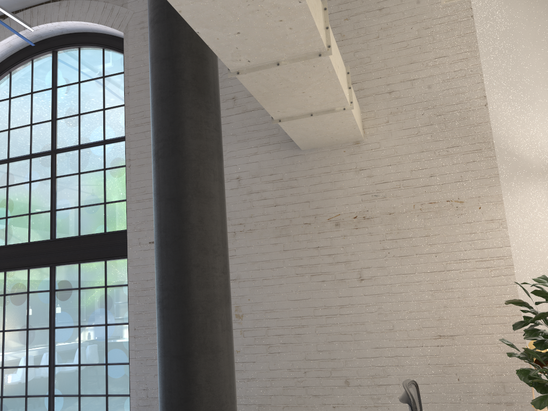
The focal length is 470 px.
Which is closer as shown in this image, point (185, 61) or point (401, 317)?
point (185, 61)

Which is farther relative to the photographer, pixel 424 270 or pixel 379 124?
pixel 379 124

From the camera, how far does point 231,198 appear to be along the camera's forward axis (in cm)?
469

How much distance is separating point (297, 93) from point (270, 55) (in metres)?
0.56

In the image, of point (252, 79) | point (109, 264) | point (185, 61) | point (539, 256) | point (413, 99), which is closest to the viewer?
point (252, 79)

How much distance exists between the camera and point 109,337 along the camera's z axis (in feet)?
17.2

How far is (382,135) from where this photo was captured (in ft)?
14.2

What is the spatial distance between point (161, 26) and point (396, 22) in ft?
7.31

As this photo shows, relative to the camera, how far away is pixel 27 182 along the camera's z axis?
590 centimetres

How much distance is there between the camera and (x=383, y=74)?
14.5ft

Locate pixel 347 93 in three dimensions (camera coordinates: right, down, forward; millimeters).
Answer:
(531, -865, 3450)

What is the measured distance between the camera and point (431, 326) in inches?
156

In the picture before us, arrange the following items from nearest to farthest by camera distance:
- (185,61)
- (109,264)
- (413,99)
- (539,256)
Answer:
(185,61) → (539,256) → (413,99) → (109,264)

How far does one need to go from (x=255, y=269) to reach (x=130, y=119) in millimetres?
2200

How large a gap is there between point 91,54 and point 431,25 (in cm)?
404

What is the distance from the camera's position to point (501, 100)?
13.4 ft

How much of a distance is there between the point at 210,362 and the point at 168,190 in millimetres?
1191

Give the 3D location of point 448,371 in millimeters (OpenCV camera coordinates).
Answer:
(1425, 1300, 3883)

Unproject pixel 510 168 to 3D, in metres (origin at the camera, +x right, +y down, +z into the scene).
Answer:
(1.98, -0.37, 3.97)

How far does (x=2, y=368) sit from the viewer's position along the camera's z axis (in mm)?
5601

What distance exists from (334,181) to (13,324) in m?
4.21

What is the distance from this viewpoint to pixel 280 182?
4564mm

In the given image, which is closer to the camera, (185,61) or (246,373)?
(185,61)
